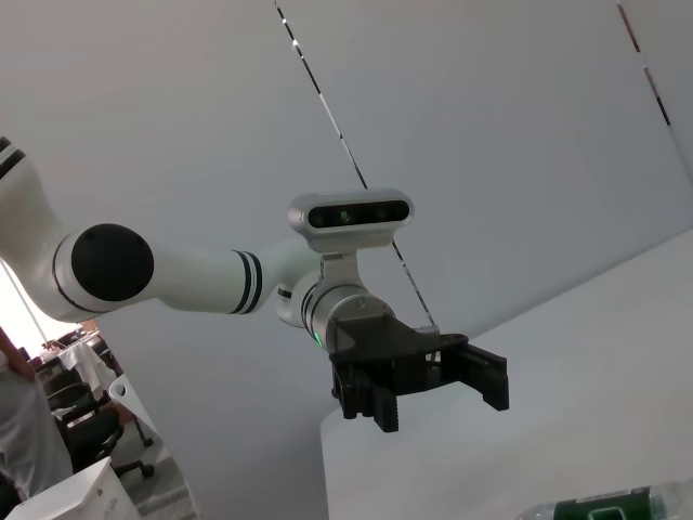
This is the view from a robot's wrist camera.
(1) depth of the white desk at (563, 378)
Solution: Depth: 66.7 centimetres.
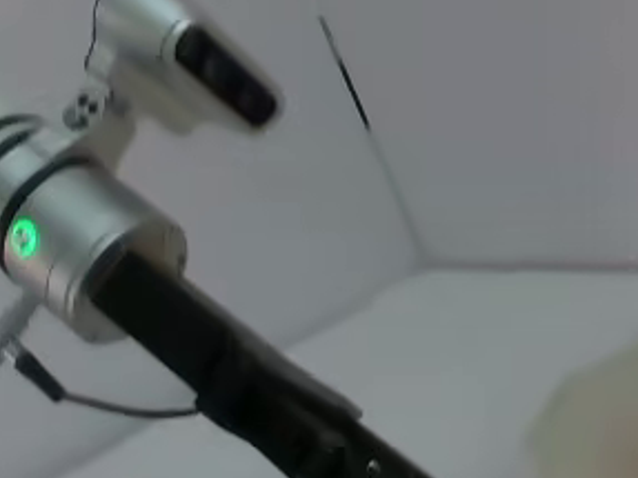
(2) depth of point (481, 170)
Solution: Depth: 97.3 centimetres.
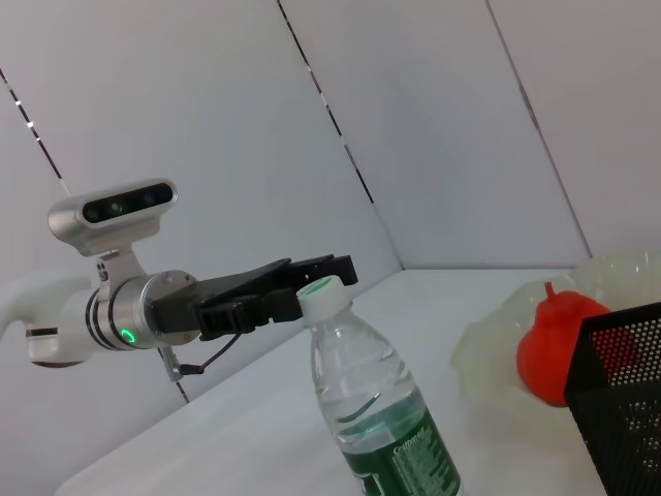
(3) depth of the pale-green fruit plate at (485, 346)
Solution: Depth: 52.8 centimetres.
